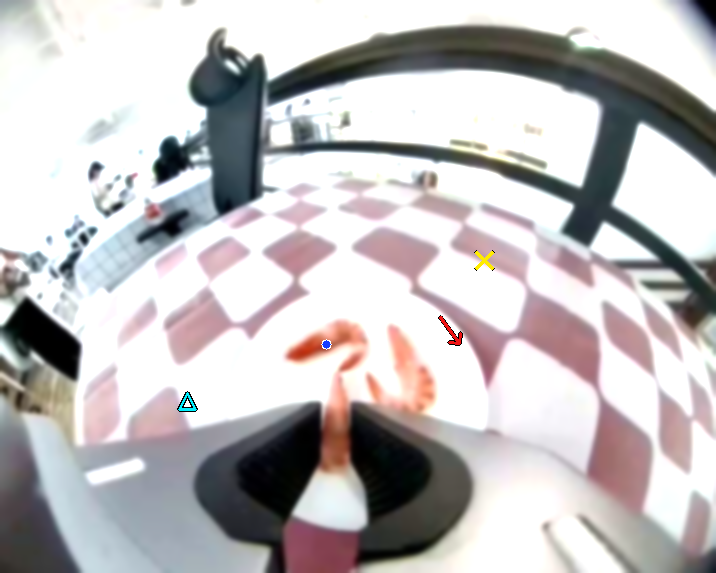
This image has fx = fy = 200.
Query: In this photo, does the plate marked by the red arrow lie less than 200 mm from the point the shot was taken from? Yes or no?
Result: yes
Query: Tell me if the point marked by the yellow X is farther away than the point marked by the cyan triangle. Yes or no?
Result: yes
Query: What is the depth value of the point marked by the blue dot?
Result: Roughly 130 mm from the viewpoint.
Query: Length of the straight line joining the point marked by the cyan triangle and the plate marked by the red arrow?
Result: Straight line: 192 mm.
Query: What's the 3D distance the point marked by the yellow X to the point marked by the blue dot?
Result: Close to 173 mm.
